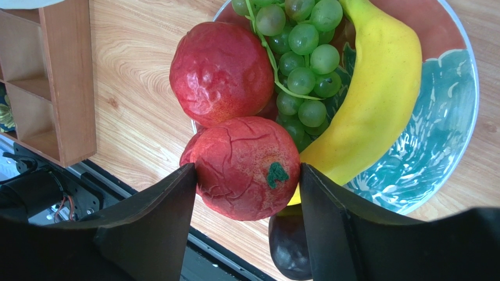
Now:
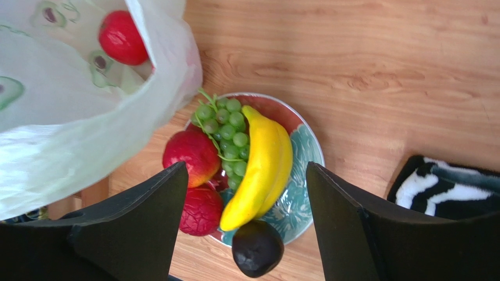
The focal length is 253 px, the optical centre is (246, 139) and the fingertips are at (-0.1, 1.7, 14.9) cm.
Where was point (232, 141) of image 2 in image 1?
[307, 59]
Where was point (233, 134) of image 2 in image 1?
[312, 46]
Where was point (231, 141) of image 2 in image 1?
[304, 58]
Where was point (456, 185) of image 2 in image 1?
out of view
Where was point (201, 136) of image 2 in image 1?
[247, 39]
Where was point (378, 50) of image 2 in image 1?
out of view
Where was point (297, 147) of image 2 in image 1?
[421, 91]
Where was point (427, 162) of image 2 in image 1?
out of view
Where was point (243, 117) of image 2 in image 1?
[342, 13]
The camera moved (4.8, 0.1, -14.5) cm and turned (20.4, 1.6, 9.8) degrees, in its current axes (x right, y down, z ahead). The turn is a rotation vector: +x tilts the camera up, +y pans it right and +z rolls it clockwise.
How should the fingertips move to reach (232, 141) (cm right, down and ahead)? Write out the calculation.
Match in image 1: (307, 59)
Lens distortion: small
Corrected for the turn = (307, 59) rotated by (-20.4, -1.6, -9.8) degrees = (290, 143)
Shift in x = 290 − 232 = 58 px
Pixels from centre = 290 − 246 = 44 px
Depth = (focal length × move right − pixels from centre × move ahead) / shift = (253 × 4.8 − 44 × (-14.5)) / 58 = (1214.4 − (-638)) / 58 = 1852.4 / 58 = 31.9 cm
Right of the camera = (x − centre x) × depth / focal length = (232 − 246) × 31.9 / 253 = -1.8 cm
Down from the camera = (y − centre y) × depth / focal length = (141 − 139) × 31.9 / 253 = 0.3 cm
From the fingertips = (right, down, depth) − fingertips = (-1.8, 0.3, 31.9) − (-0.1, 1.7, 14.9) = (-1.7, -1.4, 17.0) cm
Between the fingers? no
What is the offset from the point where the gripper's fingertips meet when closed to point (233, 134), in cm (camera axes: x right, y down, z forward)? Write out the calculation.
Match in image 1: (312, 46)
Lens distortion: small
Corrected for the turn = (312, 46) rotated by (-20.4, -1.6, -9.8) degrees = (292, 131)
Shift in x = 292 − 233 = 59 px
Pixels from centre = 292 − 246 = 46 px
Depth = (focal length × move right − pixels from centre × move ahead) / shift = (253 × 4.8 − 46 × (-14.5)) / 59 = (1214.4 − (-667)) / 59 = 1881.4 / 59 = 31.9 cm
Right of the camera = (x − centre x) × depth / focal length = (233 − 246) × 31.9 / 253 = -1.6 cm
Down from the camera = (y − centre y) × depth / focal length = (134 − 139) × 31.9 / 253 = -0.6 cm
From the fingertips = (right, down, depth) − fingertips = (-1.6, -0.6, 31.9) − (-0.1, 1.7, 14.9) = (-1.5, -2.3, 17.0) cm
Between the fingers? no
